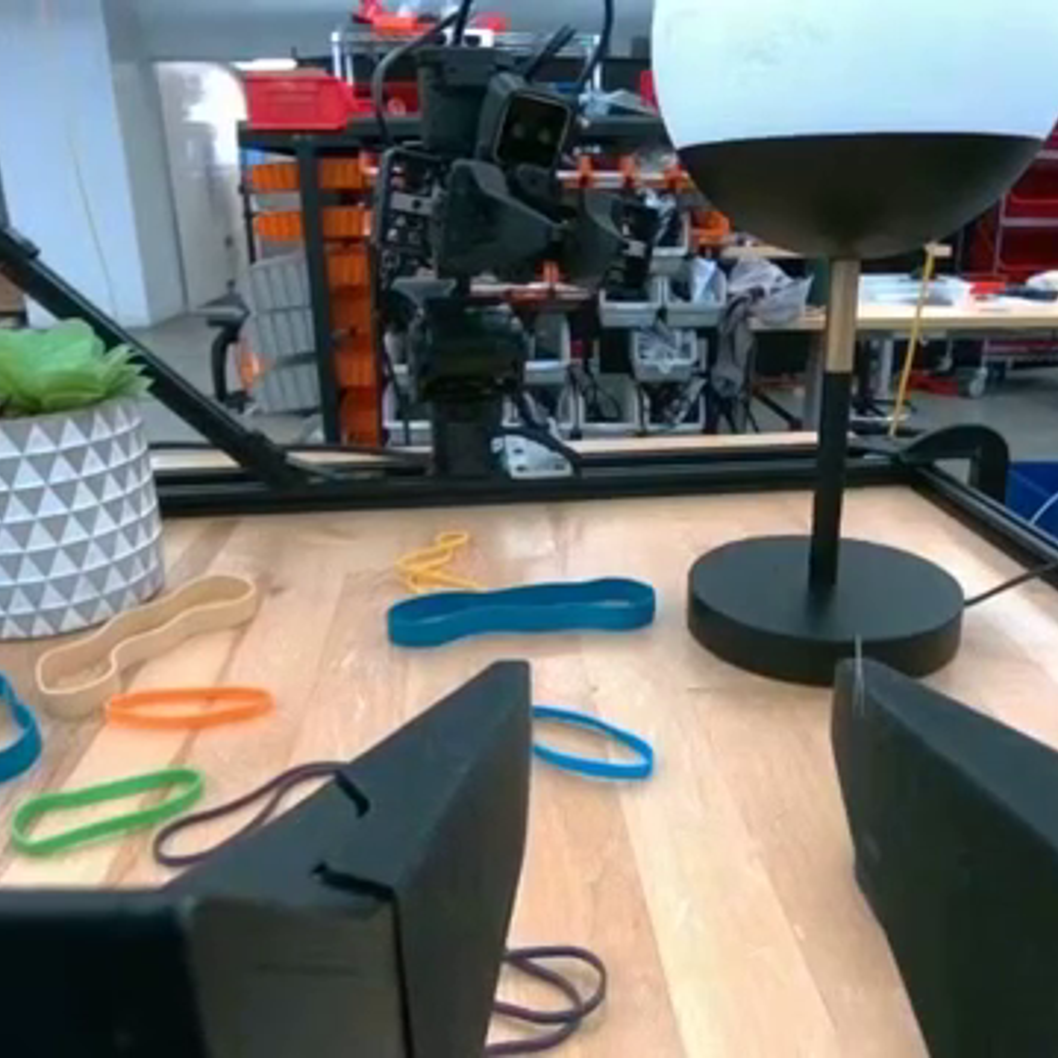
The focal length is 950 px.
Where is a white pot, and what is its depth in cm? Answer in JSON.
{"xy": [30, 489], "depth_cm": 50.7}
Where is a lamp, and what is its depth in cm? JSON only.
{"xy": [859, 113], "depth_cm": 38.2}
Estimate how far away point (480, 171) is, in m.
0.527
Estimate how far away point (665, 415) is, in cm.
241.3
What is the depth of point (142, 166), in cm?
518.0
